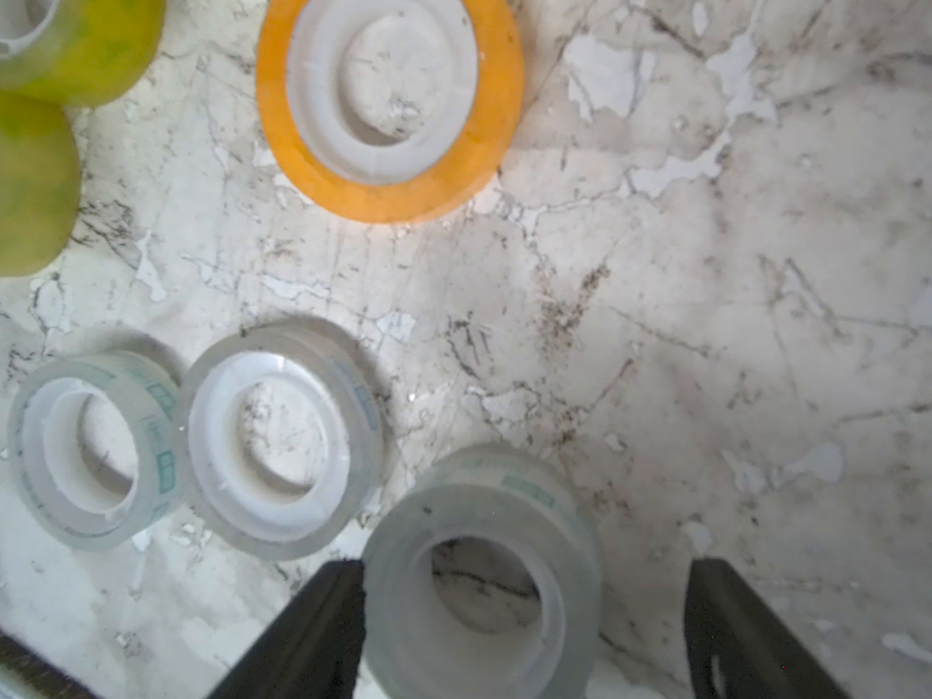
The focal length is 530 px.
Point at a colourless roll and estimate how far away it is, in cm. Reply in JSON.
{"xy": [87, 503], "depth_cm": 12.8}
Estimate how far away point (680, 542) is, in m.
0.105
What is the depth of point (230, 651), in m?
0.130
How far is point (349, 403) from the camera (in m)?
0.109
